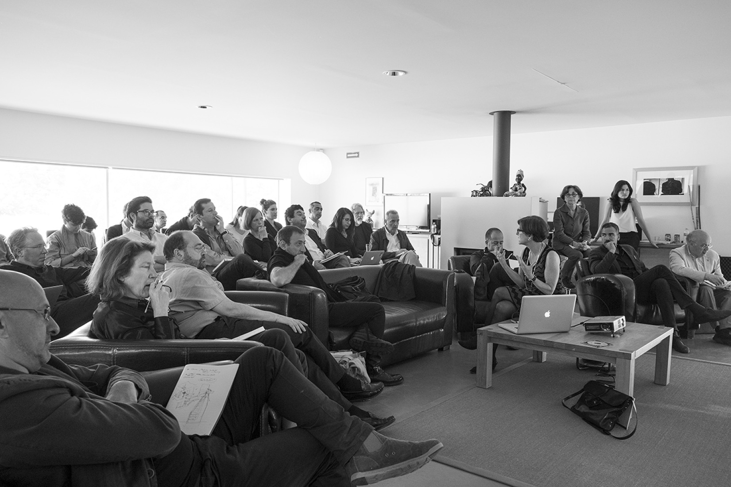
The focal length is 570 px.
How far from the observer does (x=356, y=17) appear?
3.86 metres

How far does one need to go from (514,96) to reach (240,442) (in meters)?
5.52

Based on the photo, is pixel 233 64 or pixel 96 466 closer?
pixel 96 466

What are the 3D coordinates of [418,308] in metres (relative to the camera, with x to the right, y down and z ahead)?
(0.44, 0.54, 4.71)

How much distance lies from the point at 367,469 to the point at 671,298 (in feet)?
13.7

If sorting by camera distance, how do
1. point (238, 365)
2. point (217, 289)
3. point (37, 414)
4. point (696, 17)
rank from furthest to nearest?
point (696, 17)
point (217, 289)
point (238, 365)
point (37, 414)

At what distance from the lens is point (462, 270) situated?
5859mm

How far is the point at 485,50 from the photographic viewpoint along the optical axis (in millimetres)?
4652

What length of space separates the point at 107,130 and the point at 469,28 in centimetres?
671

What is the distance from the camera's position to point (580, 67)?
5.16 metres

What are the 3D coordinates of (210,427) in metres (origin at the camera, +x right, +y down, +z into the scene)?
(-0.53, 0.62, 1.93)

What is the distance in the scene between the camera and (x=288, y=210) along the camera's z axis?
617cm

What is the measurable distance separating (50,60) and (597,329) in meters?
5.05

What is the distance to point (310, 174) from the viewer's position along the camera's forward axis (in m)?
9.30

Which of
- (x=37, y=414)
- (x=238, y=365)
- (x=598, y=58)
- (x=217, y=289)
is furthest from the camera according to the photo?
(x=598, y=58)

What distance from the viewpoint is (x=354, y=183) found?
12000 mm

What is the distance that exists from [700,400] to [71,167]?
8.58 meters

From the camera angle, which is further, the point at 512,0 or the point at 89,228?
the point at 89,228

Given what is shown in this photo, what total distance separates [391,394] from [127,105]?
5499mm

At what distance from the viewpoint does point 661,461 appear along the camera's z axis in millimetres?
2805

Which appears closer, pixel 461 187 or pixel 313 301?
pixel 313 301

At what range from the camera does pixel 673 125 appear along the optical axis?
8242mm

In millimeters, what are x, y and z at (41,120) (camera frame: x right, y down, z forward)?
(-4622, -1761, 8125)
